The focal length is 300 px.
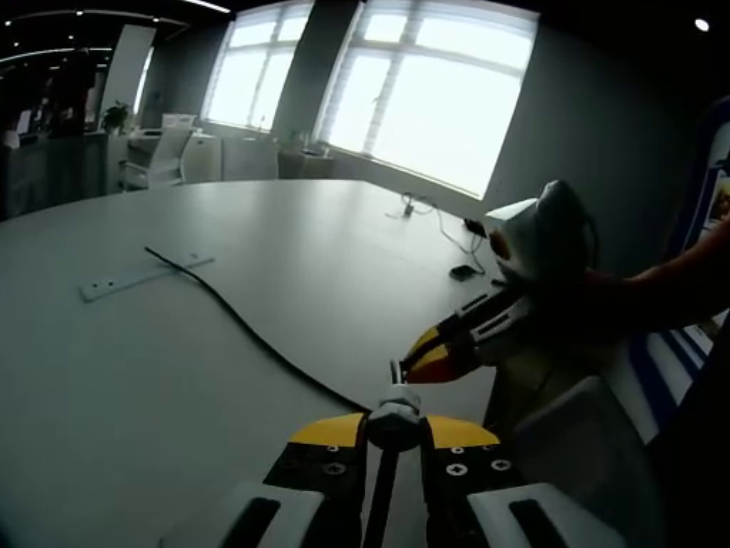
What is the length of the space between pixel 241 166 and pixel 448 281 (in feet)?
4.988

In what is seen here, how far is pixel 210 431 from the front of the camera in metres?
0.259

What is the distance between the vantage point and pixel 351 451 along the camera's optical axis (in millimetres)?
81

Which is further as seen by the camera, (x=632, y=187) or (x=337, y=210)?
(x=632, y=187)

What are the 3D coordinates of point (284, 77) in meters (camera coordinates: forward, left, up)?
(2.945, 1.007, 2.312)

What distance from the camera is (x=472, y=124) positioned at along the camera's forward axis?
2133mm

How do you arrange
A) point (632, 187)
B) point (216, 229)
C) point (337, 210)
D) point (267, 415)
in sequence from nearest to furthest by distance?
point (267, 415) → point (216, 229) → point (337, 210) → point (632, 187)

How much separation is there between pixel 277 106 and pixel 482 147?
7.666 feet

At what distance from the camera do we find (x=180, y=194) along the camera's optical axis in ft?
2.927

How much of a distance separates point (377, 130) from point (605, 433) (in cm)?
281.1

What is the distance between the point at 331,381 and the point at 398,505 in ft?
0.614

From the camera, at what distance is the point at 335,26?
2.445m

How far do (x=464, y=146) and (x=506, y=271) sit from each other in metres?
2.334

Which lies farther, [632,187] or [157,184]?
[157,184]

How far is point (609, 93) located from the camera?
1.385 meters

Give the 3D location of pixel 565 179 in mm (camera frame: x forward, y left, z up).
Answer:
(1779, -1448, 714)

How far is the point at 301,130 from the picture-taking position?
2921 millimetres

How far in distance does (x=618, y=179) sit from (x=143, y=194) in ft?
8.972

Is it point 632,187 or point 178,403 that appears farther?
point 632,187

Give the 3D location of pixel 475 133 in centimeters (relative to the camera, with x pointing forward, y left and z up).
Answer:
(214.3, -87.1, 115.1)

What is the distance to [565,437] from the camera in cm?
24.5

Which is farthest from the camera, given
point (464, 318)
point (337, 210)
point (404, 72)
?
point (404, 72)

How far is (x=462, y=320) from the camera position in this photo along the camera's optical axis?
262 millimetres
